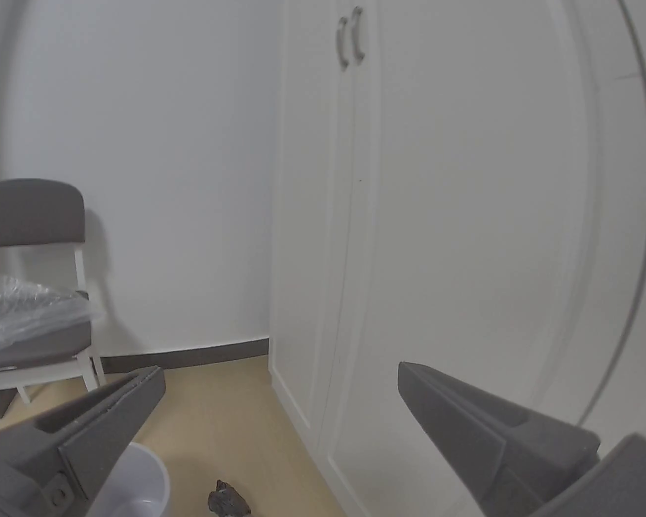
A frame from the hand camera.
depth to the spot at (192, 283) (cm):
91
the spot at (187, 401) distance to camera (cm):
79
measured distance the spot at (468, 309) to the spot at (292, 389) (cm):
64
